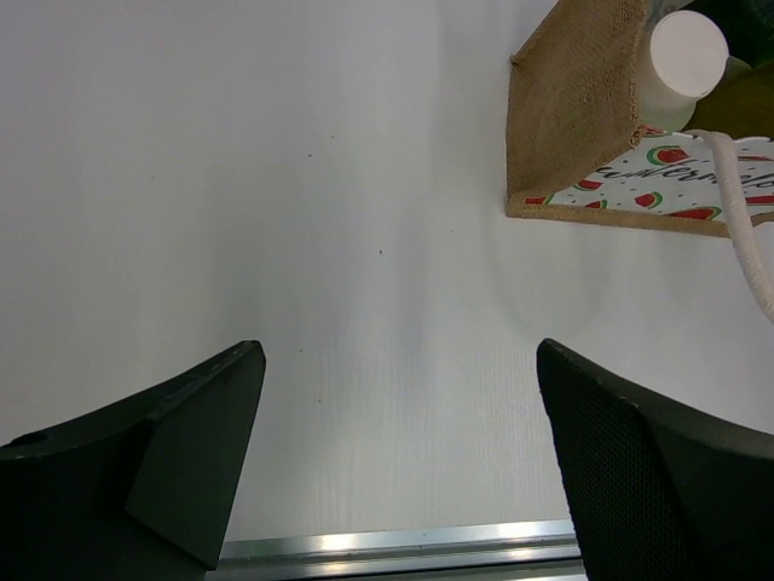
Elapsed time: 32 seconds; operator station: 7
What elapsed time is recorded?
32 seconds
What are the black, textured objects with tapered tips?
Gripper fingers
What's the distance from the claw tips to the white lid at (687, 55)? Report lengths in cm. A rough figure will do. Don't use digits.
twenty-three centimetres
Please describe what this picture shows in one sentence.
Two dark gripper fingers extend over a mostly bare, pale surface, with a burlap bag decorated with fruit and holding several containers at the upper right.
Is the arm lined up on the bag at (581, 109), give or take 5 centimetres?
no
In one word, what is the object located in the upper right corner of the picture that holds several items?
Bag
